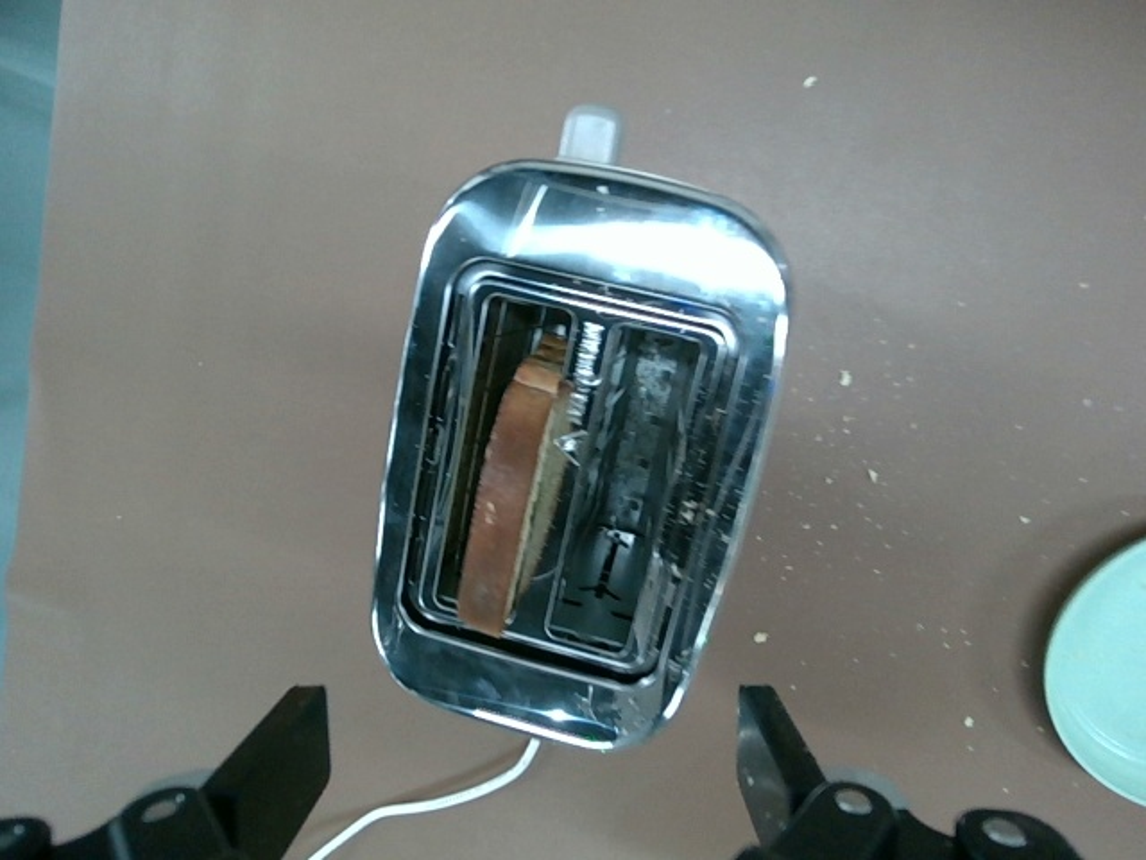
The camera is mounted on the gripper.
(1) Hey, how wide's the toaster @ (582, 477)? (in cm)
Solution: 15.2 centimetres
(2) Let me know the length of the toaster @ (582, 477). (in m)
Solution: 0.242 metres
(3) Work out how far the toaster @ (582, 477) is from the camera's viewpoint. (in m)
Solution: 0.297 metres
